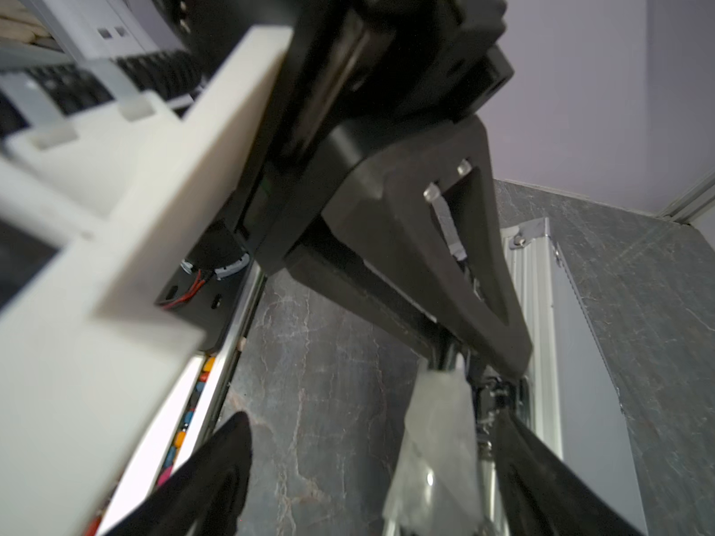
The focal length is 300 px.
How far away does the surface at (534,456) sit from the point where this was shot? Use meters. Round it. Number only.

0.07

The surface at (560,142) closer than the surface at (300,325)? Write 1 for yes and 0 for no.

0

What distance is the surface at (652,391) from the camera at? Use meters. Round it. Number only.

0.32

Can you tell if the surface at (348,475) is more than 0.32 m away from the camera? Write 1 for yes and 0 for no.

0

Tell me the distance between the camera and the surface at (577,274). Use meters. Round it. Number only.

0.40

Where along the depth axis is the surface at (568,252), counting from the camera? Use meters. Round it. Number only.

0.42

